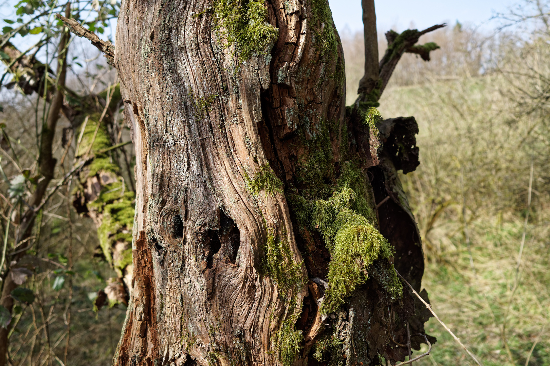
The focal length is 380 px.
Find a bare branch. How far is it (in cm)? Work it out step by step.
Position in the image: (91, 37)
Endpoints: (57, 14), (114, 56)
Size in the image = √((114 - 57)² + (56 - 14)²) = 71 px
True size ≈ 14.8 cm
Distance = focal length · true size / size in the image = 380 · 14.8 / 71 = 79.2 cm
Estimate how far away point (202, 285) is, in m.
0.66
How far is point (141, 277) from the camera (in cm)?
72.5
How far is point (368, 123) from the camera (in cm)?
77.4
